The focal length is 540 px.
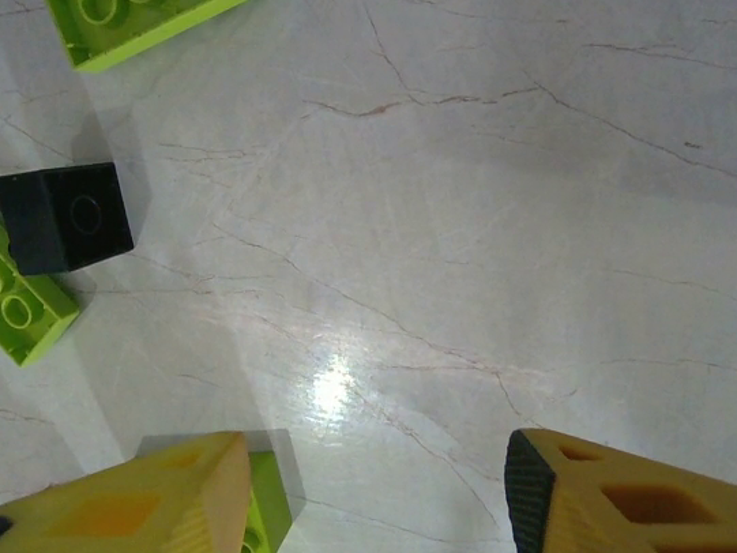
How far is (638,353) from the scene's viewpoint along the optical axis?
0.518 ft

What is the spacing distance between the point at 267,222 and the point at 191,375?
0.223ft

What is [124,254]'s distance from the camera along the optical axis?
192mm

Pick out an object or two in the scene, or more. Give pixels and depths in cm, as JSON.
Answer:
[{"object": "small green brick", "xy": [264, 501], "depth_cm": 18.9}]

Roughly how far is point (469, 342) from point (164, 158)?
118mm

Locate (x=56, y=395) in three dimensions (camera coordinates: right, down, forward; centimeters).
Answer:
(-12.8, 4.9, 22.0)

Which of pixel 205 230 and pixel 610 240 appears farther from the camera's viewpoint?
pixel 205 230

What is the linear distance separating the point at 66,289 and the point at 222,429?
80 millimetres

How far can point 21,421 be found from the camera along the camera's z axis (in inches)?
8.99

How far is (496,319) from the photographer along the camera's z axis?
6.51 inches

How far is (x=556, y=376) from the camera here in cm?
16.6

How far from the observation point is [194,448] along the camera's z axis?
3.29 inches

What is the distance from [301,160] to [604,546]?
13.5cm

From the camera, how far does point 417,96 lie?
153 mm

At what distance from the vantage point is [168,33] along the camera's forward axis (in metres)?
0.15

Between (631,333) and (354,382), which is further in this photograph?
(354,382)

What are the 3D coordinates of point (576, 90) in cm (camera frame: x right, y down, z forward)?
(5.6, -5.0, 14.2)

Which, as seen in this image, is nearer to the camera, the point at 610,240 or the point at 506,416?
the point at 610,240
